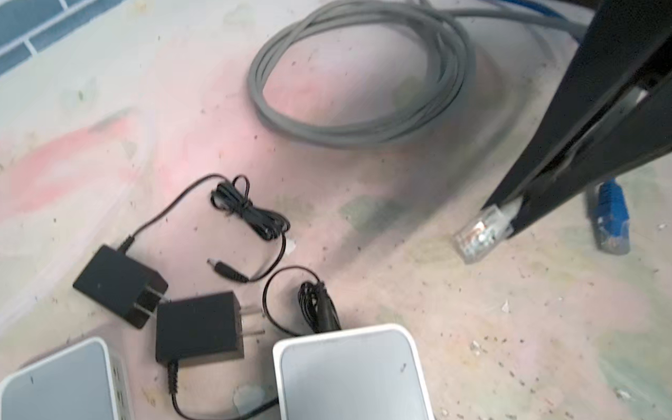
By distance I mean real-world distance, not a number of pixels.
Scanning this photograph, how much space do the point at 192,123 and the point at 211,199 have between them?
0.308ft

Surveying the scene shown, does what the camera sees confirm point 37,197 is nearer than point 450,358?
No

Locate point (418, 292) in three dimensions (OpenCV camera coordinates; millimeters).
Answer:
(50, 50, 241)

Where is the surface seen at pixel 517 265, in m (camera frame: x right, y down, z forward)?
(0.111, 0.034, 0.255)

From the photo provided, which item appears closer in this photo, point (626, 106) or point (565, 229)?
point (626, 106)

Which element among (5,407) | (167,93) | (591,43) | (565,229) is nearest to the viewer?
(591,43)

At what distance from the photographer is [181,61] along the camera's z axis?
0.367 meters

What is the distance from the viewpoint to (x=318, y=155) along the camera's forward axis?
0.300 m

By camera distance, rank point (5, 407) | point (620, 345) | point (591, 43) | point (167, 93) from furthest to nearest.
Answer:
1. point (167, 93)
2. point (620, 345)
3. point (5, 407)
4. point (591, 43)

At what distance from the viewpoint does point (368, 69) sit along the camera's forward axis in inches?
14.04

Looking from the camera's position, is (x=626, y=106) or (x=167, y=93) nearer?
(x=626, y=106)

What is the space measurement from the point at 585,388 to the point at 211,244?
0.777 ft

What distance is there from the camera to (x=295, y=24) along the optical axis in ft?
1.298

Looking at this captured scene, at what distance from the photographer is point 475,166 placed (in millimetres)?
296

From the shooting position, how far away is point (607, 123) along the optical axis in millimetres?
149

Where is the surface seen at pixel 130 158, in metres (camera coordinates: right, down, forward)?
(-0.188, -0.044, 0.296)

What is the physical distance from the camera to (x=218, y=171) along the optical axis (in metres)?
0.290

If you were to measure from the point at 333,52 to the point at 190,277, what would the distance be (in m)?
0.252

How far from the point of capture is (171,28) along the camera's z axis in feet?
1.312

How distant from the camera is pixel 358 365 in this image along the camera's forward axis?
0.581 feet

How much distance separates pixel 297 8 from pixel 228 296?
33.5 centimetres

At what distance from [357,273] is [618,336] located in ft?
0.477

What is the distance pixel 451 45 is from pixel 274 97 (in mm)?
171
